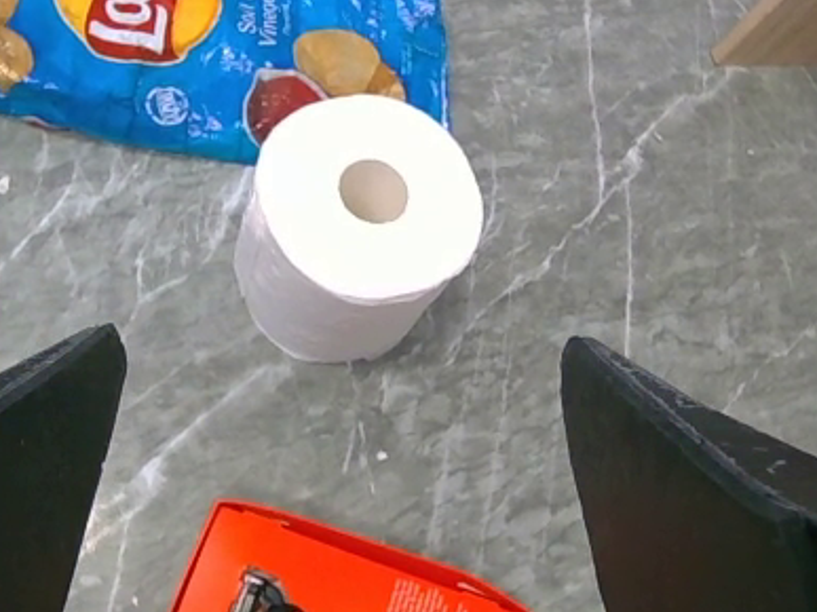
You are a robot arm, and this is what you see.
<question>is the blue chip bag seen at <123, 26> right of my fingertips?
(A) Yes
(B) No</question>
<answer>(B)</answer>
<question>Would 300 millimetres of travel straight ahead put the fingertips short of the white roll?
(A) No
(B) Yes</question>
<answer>(A)</answer>
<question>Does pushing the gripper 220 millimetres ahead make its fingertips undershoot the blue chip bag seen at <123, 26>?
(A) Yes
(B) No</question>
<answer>(A)</answer>
